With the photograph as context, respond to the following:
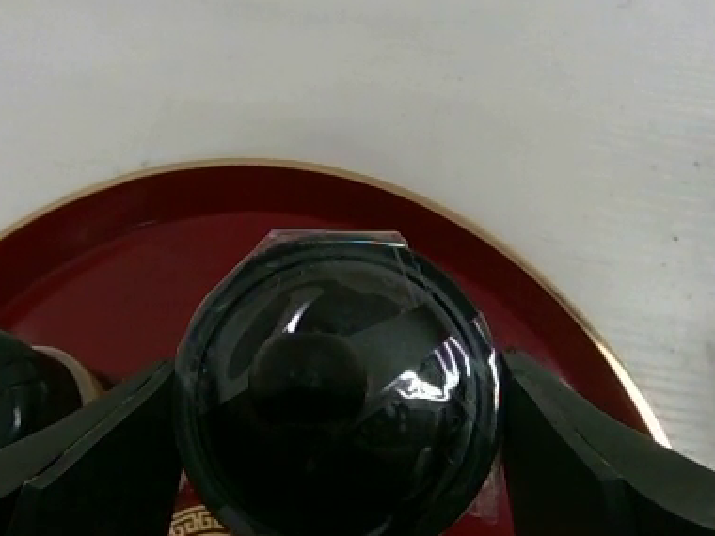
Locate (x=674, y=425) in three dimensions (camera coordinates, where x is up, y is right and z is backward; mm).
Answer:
(-50, 101, -233)

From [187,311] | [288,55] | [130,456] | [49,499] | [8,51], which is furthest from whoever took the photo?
[8,51]

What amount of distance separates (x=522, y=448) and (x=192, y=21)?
250 mm

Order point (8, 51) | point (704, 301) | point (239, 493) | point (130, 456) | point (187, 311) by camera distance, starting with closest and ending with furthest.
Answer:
1. point (130, 456)
2. point (239, 493)
3. point (704, 301)
4. point (187, 311)
5. point (8, 51)

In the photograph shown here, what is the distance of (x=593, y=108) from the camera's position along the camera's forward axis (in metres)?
0.269

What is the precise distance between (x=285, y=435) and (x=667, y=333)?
15.9 centimetres

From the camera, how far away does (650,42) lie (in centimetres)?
27.3

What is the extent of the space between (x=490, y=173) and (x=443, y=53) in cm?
5.4

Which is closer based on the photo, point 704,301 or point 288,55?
point 704,301

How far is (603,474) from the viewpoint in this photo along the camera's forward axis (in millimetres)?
84

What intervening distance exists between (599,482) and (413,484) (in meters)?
0.056

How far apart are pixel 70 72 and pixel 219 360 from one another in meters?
0.225

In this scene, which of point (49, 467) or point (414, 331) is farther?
point (414, 331)

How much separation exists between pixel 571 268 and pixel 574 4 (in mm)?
106

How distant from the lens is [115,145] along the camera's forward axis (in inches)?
11.81

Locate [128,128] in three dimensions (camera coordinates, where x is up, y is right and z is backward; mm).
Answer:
(56, -93, -301)

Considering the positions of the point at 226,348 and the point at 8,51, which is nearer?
the point at 226,348

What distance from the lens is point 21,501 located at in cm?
8.0

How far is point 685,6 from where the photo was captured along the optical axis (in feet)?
0.903

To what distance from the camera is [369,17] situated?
0.297 meters

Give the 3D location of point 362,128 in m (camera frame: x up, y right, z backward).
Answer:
(0.053, 0.002, -0.283)

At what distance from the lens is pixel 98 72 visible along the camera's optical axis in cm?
31.2

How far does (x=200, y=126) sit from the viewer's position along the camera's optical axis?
0.296 metres
